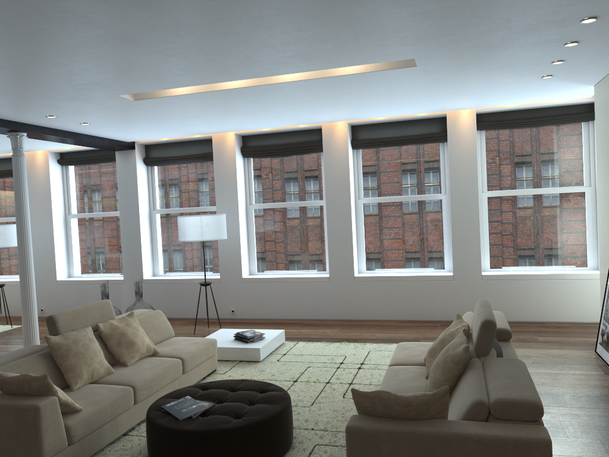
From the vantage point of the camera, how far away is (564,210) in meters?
7.49

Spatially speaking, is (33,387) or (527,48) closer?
(33,387)

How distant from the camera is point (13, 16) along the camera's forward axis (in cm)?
323

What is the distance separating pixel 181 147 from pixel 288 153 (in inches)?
76.7

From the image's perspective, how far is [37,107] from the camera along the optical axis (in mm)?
5795

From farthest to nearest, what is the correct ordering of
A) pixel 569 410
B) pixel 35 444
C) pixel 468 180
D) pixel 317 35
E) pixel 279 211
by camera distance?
pixel 279 211, pixel 468 180, pixel 569 410, pixel 317 35, pixel 35 444

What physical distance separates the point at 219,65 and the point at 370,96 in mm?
2206

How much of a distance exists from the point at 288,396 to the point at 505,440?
1.77m

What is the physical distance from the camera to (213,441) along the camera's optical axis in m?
3.36

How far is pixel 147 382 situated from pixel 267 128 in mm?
4864

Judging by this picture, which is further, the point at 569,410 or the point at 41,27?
the point at 569,410

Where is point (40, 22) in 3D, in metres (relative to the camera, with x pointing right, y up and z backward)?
(-1.68, 1.30, -3.35)

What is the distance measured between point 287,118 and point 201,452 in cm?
494

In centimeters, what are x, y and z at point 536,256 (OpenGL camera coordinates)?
(335, -41, -762)

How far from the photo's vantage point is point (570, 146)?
7.47m

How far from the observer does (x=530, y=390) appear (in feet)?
9.33

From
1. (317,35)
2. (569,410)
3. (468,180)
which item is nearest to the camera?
(317,35)

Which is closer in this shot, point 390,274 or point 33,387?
point 33,387

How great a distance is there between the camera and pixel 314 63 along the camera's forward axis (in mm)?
4596

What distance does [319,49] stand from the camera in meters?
4.19

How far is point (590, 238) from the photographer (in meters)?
7.41

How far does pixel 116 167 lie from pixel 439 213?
5457 millimetres

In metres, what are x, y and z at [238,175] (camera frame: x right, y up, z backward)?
(-1.07, 0.85, -8.56)
